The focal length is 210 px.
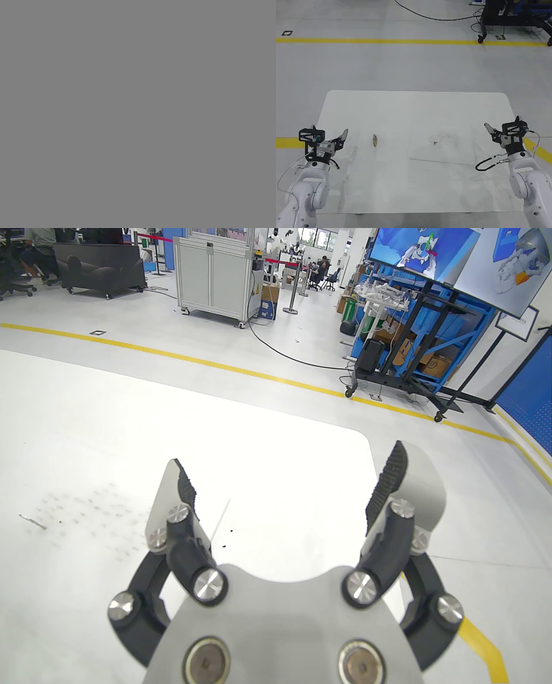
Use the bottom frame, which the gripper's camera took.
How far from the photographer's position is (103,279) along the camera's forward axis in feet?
8.425

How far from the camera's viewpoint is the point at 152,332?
2281 mm

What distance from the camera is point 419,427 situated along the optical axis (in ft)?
5.927

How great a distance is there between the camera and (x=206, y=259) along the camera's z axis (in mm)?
2361

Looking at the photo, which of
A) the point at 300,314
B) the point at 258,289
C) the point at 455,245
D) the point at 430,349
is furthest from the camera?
the point at 300,314

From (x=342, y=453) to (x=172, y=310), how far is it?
3.651m

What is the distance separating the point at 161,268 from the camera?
4894 mm

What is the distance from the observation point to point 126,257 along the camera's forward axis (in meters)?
2.736

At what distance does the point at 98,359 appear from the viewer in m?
1.710

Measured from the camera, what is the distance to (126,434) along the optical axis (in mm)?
324

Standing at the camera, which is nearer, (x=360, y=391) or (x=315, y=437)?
(x=315, y=437)

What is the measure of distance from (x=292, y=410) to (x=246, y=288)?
6.732 feet

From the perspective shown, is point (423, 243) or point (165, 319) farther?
point (165, 319)

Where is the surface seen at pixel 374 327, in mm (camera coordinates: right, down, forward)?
(1139, -1469, 2470)

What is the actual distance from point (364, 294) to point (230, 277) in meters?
1.663

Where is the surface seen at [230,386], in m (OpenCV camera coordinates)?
(-0.424, -0.538, 1.789)

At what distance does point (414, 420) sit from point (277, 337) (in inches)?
83.28

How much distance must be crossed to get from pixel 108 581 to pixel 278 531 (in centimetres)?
18.9

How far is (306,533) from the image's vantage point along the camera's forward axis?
0.890ft

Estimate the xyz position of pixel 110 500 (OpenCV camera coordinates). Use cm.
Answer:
(-21.5, 6.6, 24.8)

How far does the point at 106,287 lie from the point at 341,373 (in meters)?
3.529

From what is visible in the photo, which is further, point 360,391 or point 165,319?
point 165,319

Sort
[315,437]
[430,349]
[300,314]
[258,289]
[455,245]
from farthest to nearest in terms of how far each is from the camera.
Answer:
[300,314] → [258,289] → [430,349] → [455,245] → [315,437]
